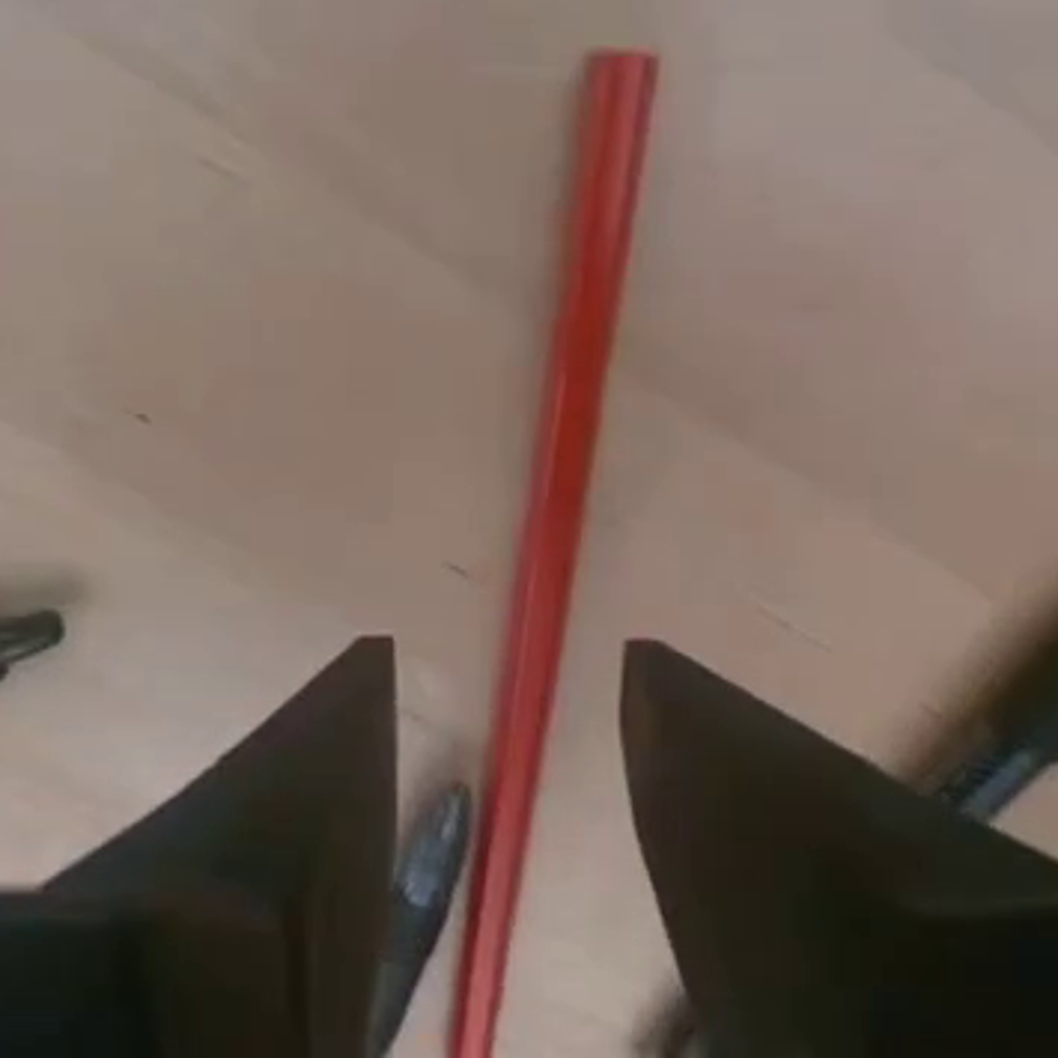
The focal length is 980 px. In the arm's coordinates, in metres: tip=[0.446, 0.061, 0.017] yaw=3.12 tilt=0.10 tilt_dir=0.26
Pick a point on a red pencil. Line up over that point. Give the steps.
Red pencil: at (615, 70)
Going straight down, the gripper lands at: (535, 582)
Gap right in the image ≈ 0.007 m
Gap up in the image ≈ 0.064 m
Image right, in the arm's axes = (cos(yaw), sin(yaw)) = (cos(3.12), sin(3.12)) = (-1.000, 0.022)
Image up, in the arm's axes = (-sin(yaw), cos(yaw)) = (-0.022, -1.000)
Move = gap right × image right + gap up × image up = 0.007 × (-1.000, 0.022) + 0.064 × (-0.022, -1.000) = (-0.008, -0.064) m
New position = tip + move = (0.446, 0.061) + (-0.008, -0.064) = (0.438, -0.003) m
Distance to move = √((-0.008)² + (-0.064)²) = 0.064 m
Already lined up (within 0.02 m)? 0.064 ≥ 0.02, so no
